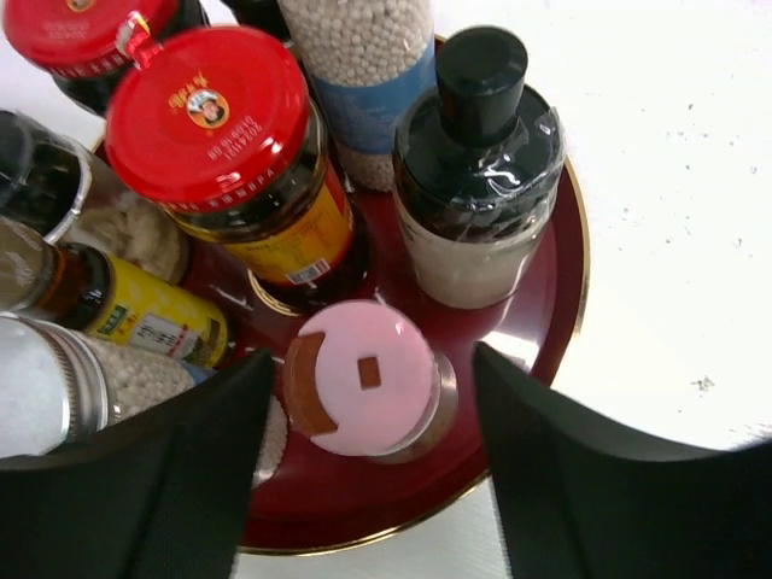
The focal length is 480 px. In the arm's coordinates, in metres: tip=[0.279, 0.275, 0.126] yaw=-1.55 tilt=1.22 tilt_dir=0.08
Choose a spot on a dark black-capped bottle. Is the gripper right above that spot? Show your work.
Dark black-capped bottle: pixel (478, 145)
Where the gripper would land: (372, 355)
Gap right in the picture: about 0.036 m
Gap up in the picture: about 0.058 m
Picture right, in the arm's axes = (cos(yaw), sin(yaw)) = (cos(-1.55), sin(-1.55)) = (0.021, -1.000)
Picture up, in the arm's axes = (-sin(yaw), cos(yaw)) = (1.000, 0.021)
Move = gap right * picture right + gap up * picture up = 0.036 * (0.021, -1.000) + 0.058 * (1.000, 0.021) = (0.059, -0.035) m
New position = tip + move = (0.279, 0.275) + (0.059, -0.035) = (0.338, 0.240) m
Length of the move = sqrt(0.059^2 + (-0.035)^2) = 0.069 m
Lined up (within 0.02 m)? 0.069 >= 0.02, so no
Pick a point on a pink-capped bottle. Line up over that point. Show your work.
Pink-capped bottle: pixel (370, 392)
Where the gripper would land: (372, 355)
Gap right in the picture: about 0.001 m
Gap up in the picture: about -0.013 m
Picture right, in the arm's axes = (cos(yaw), sin(yaw)) = (cos(-1.55), sin(-1.55)) = (0.021, -1.000)
Picture up, in the arm's axes = (-sin(yaw), cos(yaw)) = (1.000, 0.021)
Move = gap right * picture right + gap up * picture up = 0.001 * (0.021, -1.000) + (-0.013) * (1.000, 0.021) = (-0.013, -0.001) m
New position = tip + move = (0.279, 0.275) + (-0.013, -0.001) = (0.266, 0.274) m
Length of the move = sqrt((-0.013)^2 + (-0.001)^2) = 0.013 m
Already lined up (within 0.02 m)? 0.013 < 0.02, so yes
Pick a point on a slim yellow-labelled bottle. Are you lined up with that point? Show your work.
Slim yellow-labelled bottle: pixel (76, 286)
Where the gripper would land: (372, 355)
Gap right in the picture: about -0.100 m
Gap up in the picture: about 0.025 m
Picture right, in the arm's axes = (cos(yaw), sin(yaw)) = (cos(-1.55), sin(-1.55)) = (0.021, -1.000)
Picture up, in the arm's axes = (-sin(yaw), cos(yaw)) = (1.000, 0.021)
Move = gap right * picture right + gap up * picture up = -0.100 * (0.021, -1.000) + 0.025 * (1.000, 0.021) = (0.023, 0.101) m
New position = tip + move = (0.279, 0.275) + (0.023, 0.101) = (0.302, 0.376) m
Length of the move = sqrt(0.023^2 + 0.101^2) = 0.104 m
Lined up (within 0.02 m)? 0.104 >= 0.02, so no
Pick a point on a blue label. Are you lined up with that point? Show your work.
Blue label: pixel (363, 115)
Where the gripper would land: (372, 355)
Gap right in the picture: about -0.009 m
Gap up in the picture: about 0.113 m
Picture right, in the arm's axes = (cos(yaw), sin(yaw)) = (cos(-1.55), sin(-1.55)) = (0.021, -1.000)
Picture up, in the arm's axes = (-sin(yaw), cos(yaw)) = (1.000, 0.021)
Move = gap right * picture right + gap up * picture up = -0.009 * (0.021, -1.000) + 0.113 * (1.000, 0.021) = (0.113, 0.011) m
New position = tip + move = (0.279, 0.275) + (0.113, 0.011) = (0.392, 0.286) m
Length of the move = sqrt(0.113^2 + 0.011^2) = 0.114 m
Lined up (within 0.02 m)? 0.114 >= 0.02, so no
